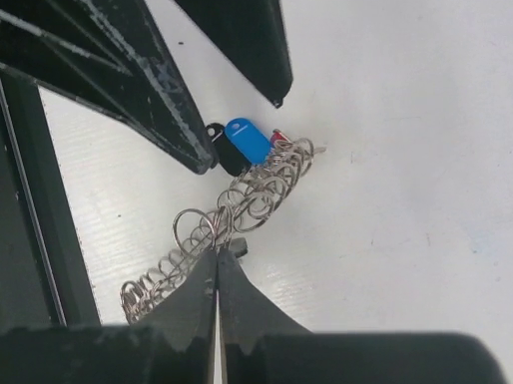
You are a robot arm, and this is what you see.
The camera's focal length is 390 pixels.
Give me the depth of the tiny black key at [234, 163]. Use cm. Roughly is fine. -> ~30 cm.
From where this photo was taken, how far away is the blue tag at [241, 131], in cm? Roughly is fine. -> ~30 cm.
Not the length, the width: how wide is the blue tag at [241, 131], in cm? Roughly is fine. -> ~2 cm.
